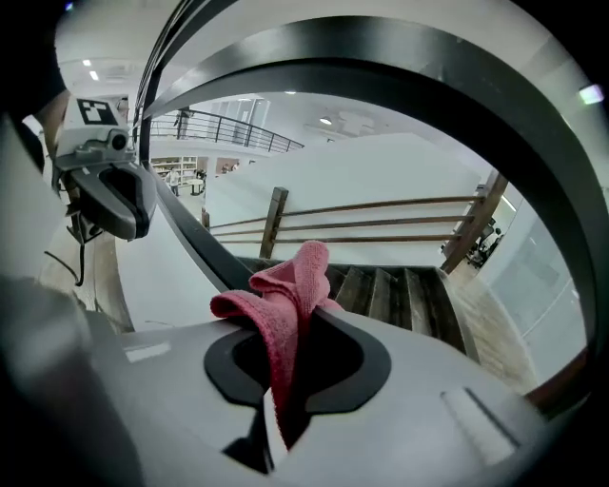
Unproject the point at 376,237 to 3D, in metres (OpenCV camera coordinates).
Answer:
(0.690, -0.006, 1.265)

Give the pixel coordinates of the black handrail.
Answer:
(195, 233)

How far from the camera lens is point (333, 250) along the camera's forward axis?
4.999 feet

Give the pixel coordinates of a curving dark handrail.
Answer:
[400,57]

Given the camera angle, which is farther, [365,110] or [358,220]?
[365,110]

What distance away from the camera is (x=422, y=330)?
1.850ft

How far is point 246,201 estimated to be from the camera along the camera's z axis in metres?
2.069

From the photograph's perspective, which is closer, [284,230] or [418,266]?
[418,266]

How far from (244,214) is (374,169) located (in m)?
1.910

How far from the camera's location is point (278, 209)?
1718 mm

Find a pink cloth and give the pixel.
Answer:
(286, 305)

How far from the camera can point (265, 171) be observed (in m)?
1.746

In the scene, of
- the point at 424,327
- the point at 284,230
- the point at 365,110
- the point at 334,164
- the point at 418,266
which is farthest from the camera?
the point at 365,110

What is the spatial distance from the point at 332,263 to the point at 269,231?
0.918 meters

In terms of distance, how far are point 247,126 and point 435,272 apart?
6143mm

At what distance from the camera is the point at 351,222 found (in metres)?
1.357

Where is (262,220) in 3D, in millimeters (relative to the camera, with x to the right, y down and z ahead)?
(-580, -250, 1958)

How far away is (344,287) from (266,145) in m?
5.764

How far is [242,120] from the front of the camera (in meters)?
4.703

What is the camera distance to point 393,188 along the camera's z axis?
1.084 m
